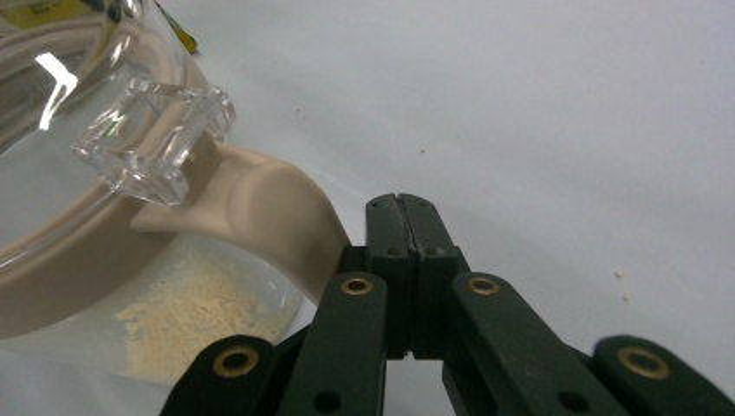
When the beige curved handle at <269, 215> and point <621, 117> are compared by camera distance, the farther is point <621, 117>.
Looking through the camera, point <496, 111> is about 183 millimetres away.
For point <715, 269> versus point <481, 127>, closer to the camera is point <715, 269>.
Going straight from point <481, 127> to the beige curved handle at <269, 215> covers 143 millimetres.
For point <188, 330> versus point <569, 54>, the deeper object is point <569, 54>.
